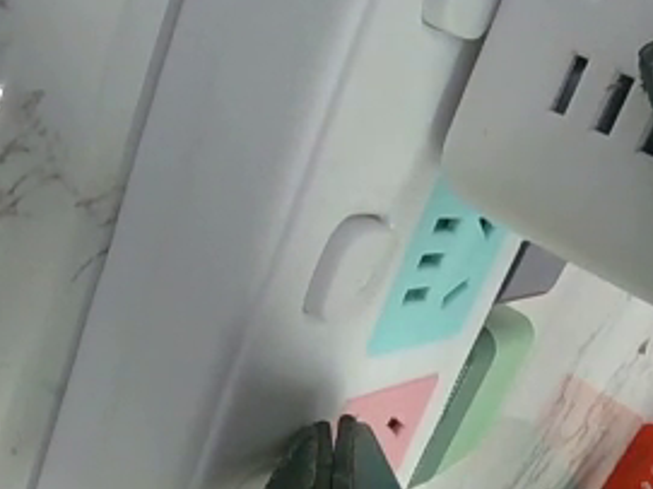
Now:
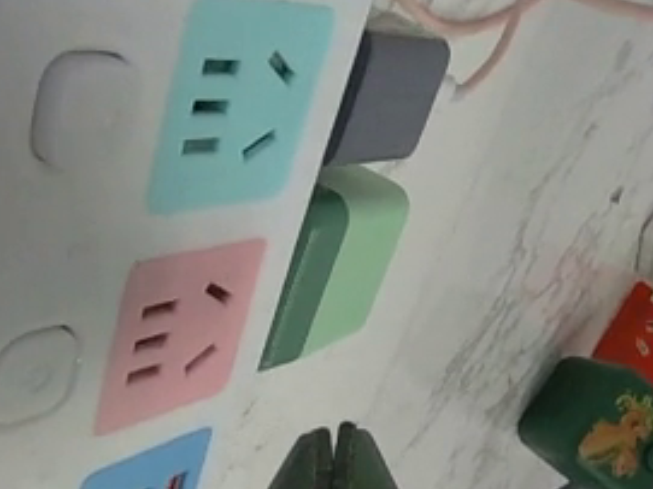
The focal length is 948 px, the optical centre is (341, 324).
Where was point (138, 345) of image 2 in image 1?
hidden
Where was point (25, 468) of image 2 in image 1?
out of view
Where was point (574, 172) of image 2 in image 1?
[614, 329]
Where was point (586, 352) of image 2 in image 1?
out of view
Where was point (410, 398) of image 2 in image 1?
out of view
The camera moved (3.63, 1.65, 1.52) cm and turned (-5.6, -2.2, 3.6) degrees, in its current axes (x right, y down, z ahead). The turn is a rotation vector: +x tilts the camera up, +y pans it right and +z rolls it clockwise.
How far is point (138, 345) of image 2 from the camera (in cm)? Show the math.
Same point in image 1: hidden, so can't triangulate
Depth by eye ≈ 15.8 cm
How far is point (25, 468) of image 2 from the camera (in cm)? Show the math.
Same point in image 1: out of view, so can't triangulate
Depth by eye ≈ 15.0 cm
